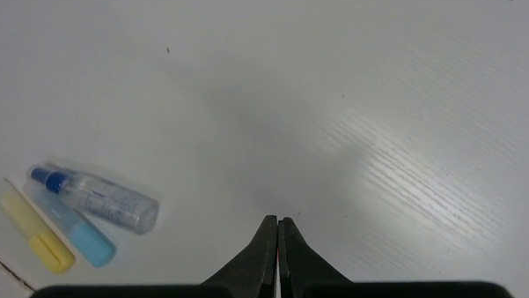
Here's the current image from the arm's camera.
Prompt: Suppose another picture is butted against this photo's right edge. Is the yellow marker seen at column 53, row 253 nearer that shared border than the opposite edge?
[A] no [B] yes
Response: A

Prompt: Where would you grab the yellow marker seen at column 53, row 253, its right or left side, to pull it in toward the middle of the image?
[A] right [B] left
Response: A

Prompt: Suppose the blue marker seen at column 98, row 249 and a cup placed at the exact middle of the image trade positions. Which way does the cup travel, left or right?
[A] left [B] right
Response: A

